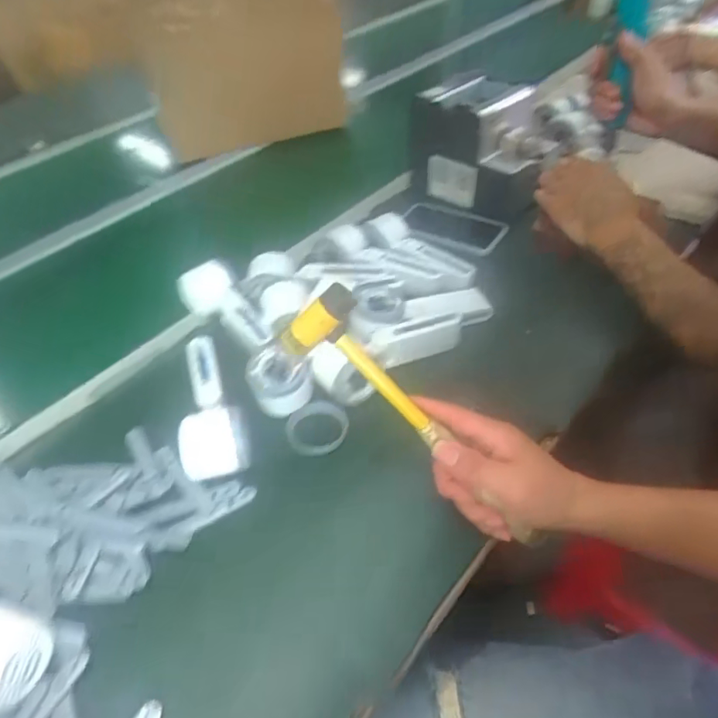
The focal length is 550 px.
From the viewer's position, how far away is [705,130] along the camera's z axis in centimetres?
72.7

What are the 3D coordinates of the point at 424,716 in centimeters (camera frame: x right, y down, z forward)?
(5.3, 29.1, 44.5)

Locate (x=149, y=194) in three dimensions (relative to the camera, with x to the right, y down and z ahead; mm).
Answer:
(-369, -290, 962)

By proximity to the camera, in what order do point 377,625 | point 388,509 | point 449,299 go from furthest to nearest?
point 449,299 → point 388,509 → point 377,625

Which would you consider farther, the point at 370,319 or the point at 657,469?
the point at 657,469

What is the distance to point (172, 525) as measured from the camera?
18.16 inches

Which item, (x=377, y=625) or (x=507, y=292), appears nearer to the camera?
(x=377, y=625)

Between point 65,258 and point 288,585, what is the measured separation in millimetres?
824

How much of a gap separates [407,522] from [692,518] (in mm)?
219

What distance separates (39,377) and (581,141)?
1162 millimetres

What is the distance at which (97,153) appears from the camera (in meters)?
1.014

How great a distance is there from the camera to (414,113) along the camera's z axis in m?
0.770

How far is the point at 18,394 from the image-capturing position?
45.54 inches

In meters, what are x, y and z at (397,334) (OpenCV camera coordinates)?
(0.040, -0.025, 0.568)

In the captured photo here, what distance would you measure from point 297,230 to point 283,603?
2.975 ft

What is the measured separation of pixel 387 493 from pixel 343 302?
0.188 meters

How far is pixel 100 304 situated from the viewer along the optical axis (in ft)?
3.656

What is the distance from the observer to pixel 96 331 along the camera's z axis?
115.5cm

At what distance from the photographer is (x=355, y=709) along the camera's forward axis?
1.211 ft

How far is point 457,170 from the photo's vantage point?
79.6 cm

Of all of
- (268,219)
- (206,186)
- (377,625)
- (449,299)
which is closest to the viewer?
(377,625)

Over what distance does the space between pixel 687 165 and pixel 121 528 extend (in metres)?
0.947

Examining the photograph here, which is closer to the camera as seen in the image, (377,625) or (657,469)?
(377,625)
